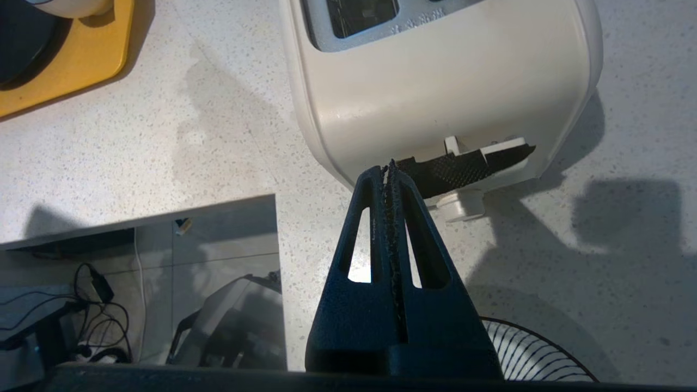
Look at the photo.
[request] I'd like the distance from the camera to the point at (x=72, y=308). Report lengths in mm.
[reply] Roughly 1486 millimetres.
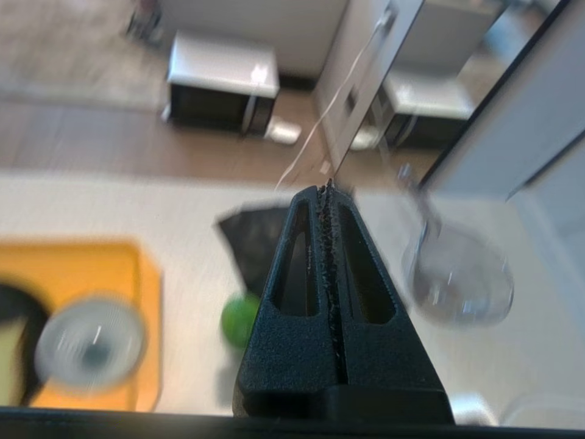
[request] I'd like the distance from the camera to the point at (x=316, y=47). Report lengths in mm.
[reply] Roughly 2150 millimetres.
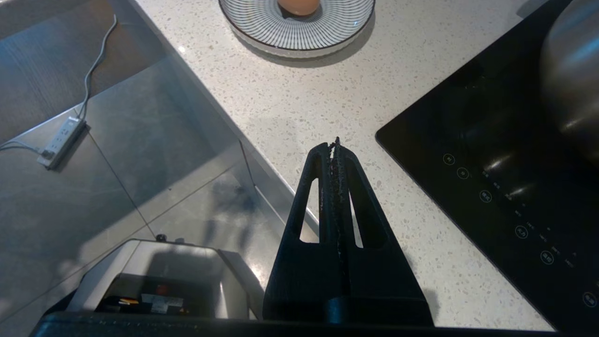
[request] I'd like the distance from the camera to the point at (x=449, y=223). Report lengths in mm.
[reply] Roughly 295 millimetres.
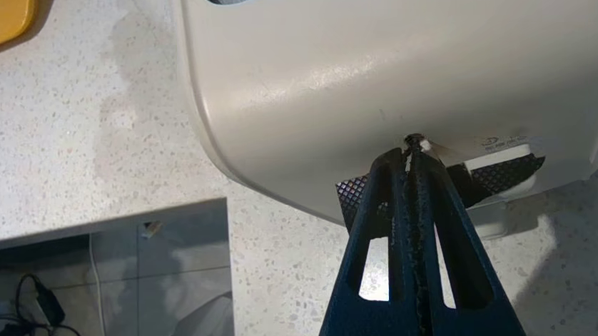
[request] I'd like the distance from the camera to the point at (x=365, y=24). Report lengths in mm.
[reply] Roughly 114 millimetres.
